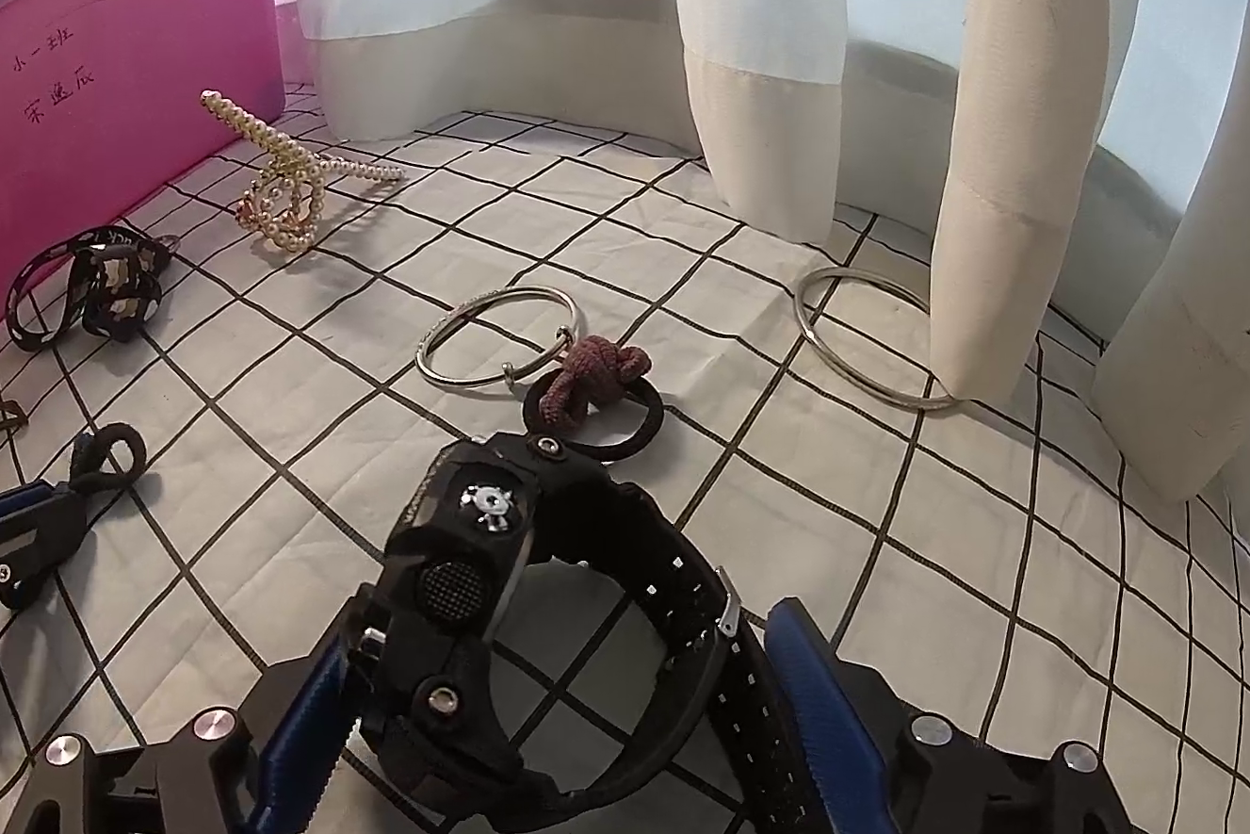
Can I get the width of the mauve knit knot located at (x=597, y=372) (mm)? A rough figure will do.
=> ~18 mm
Estimate the actual length of the mauve knit knot located at (x=597, y=372). Give it in mm. A rough figure will do.
=> ~30 mm
Estimate the camera's range to the black strap located at (x=116, y=261). Give it in mm. A rough figure will do.
=> ~165 mm
Report the point-to-point distance between the mauve knit knot located at (x=597, y=372) and the black strap located at (x=116, y=261). Give it in mm. A rough figure will do.
=> ~195 mm
What's the depth of the mauve knit knot located at (x=597, y=372) in this frame (mm)? A rough figure will do.
=> ~151 mm
